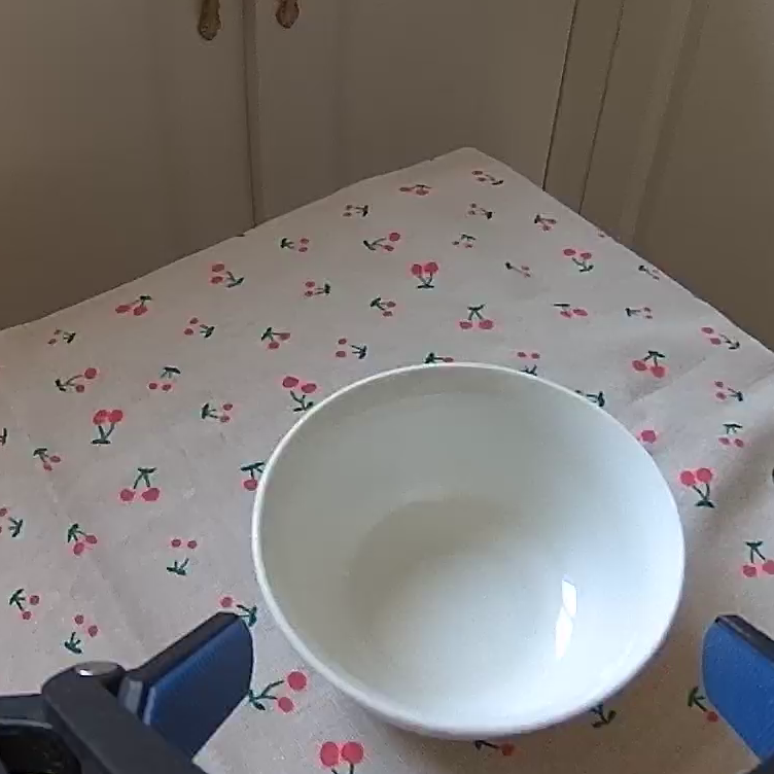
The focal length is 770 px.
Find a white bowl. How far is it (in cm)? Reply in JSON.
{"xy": [467, 542], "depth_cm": 24.3}
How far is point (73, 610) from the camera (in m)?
0.210
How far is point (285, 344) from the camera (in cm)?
29.3
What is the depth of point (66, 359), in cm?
27.4
